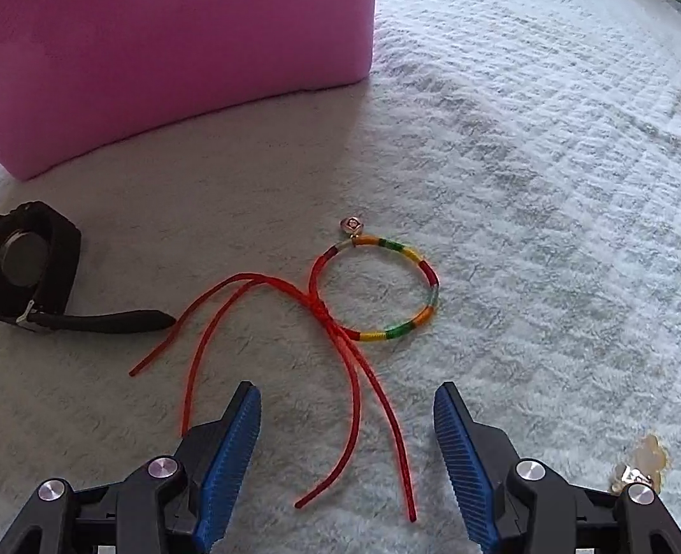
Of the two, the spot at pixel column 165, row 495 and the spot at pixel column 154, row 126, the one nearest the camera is the spot at pixel column 165, row 495.
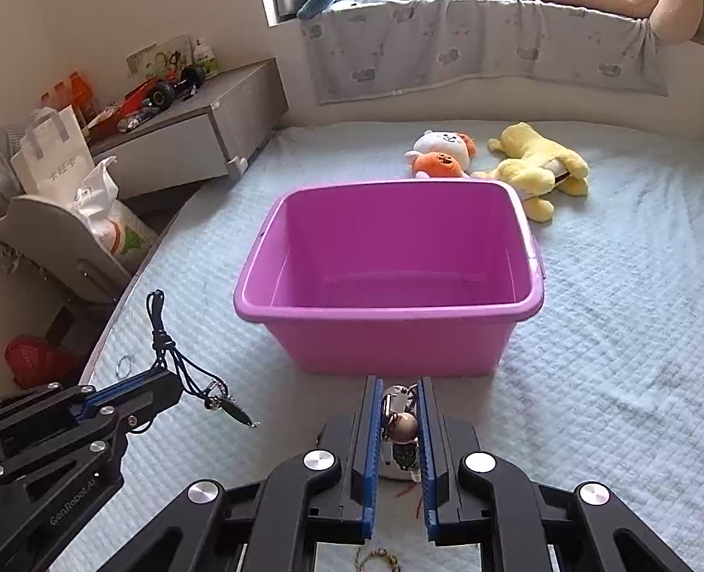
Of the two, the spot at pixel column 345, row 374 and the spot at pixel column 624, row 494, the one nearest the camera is the spot at pixel column 624, row 494.
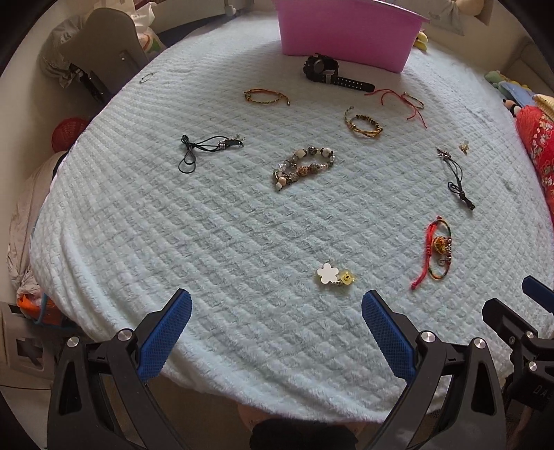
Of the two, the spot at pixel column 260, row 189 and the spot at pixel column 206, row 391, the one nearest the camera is the spot at pixel column 206, row 391.
